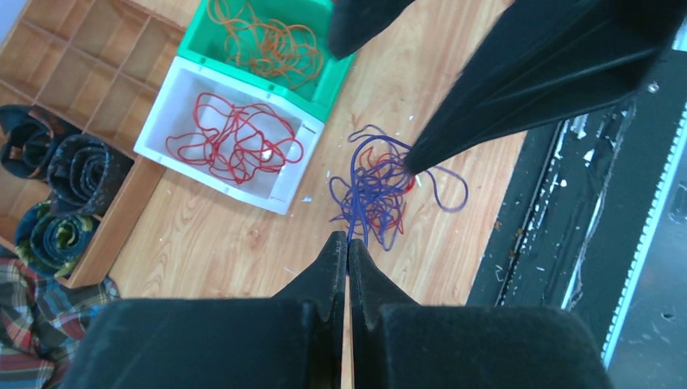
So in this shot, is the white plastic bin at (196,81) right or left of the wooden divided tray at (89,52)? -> Right
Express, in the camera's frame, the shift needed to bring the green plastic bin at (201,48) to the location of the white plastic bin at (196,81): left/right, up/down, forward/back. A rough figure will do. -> 1 cm left, 4 cm down, 1 cm forward
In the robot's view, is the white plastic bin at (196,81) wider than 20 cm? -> No
